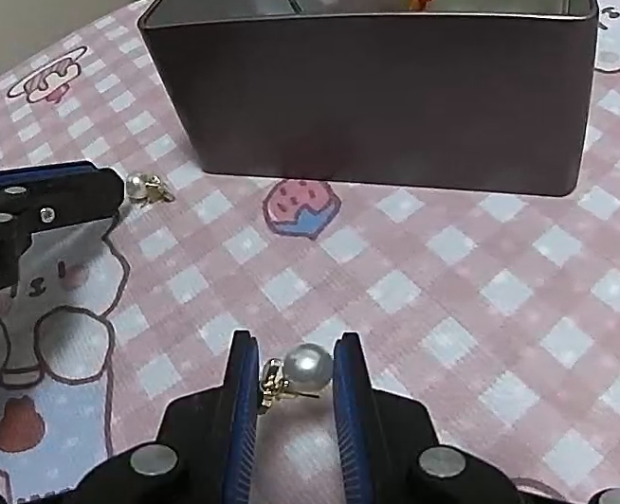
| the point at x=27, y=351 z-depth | 18.6 centimetres |
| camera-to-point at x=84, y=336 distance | 18.7 centimetres |
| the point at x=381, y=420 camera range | 9.0 centimetres |
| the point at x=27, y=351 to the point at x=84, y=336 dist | 2.4 centimetres |
